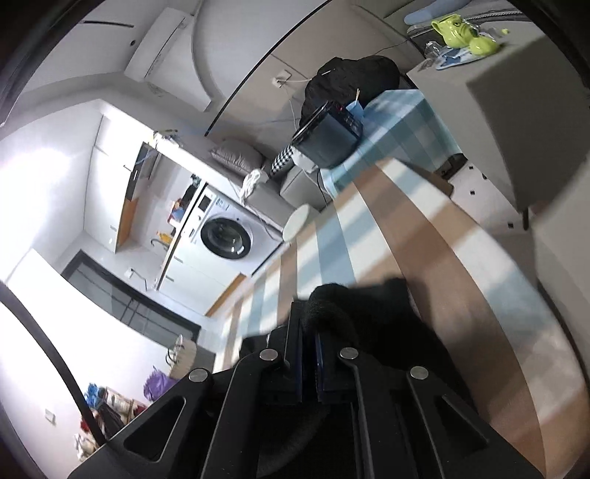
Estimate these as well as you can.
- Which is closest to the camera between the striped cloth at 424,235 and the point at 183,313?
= striped cloth at 424,235
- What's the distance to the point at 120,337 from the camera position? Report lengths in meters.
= 1.42
